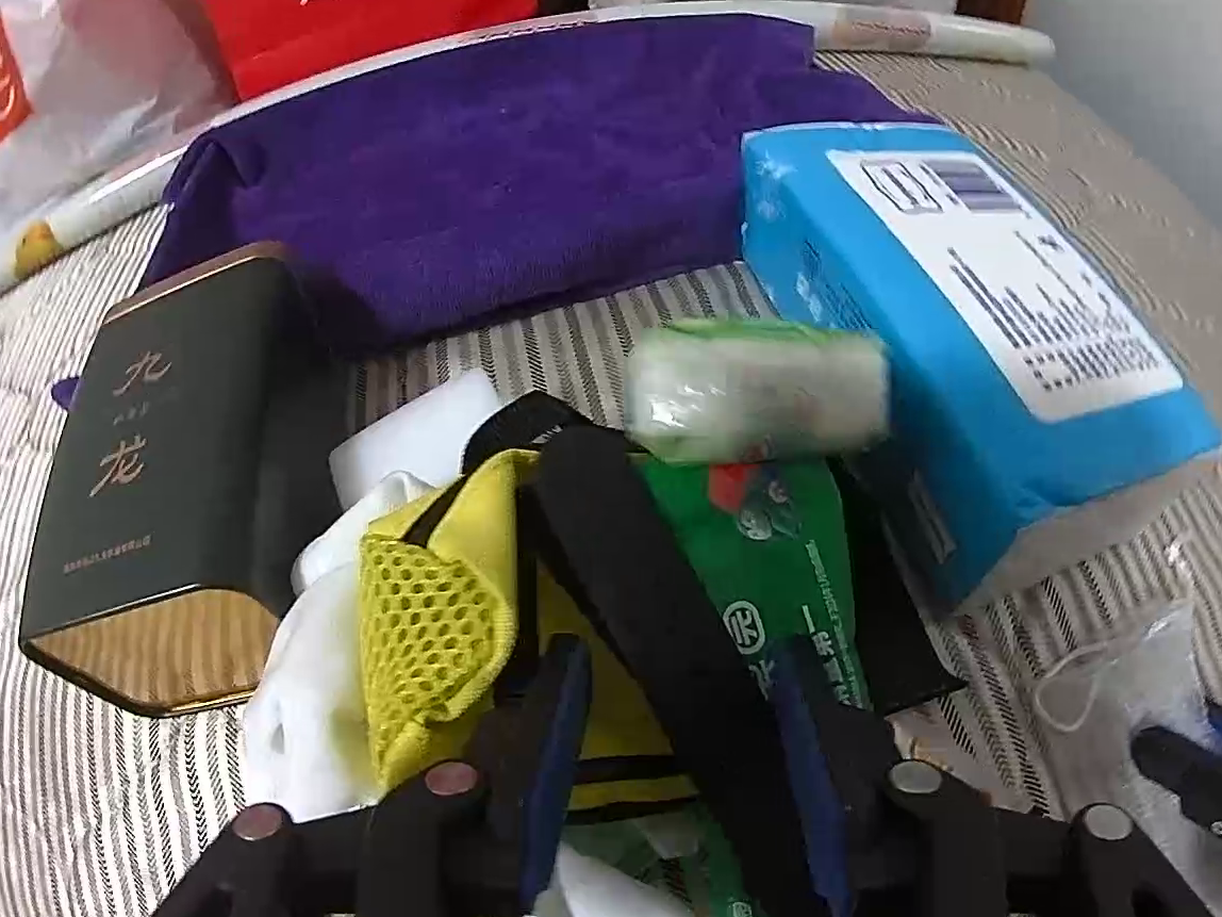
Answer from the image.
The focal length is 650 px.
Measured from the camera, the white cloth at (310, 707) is 3.9 inches away.
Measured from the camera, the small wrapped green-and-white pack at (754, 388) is 5.0 inches away.
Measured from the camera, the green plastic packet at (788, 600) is 5.1 inches away.
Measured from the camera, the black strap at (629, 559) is 4.8 inches away.
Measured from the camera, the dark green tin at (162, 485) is 4.4 inches away.
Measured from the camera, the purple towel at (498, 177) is 10.5 inches away.
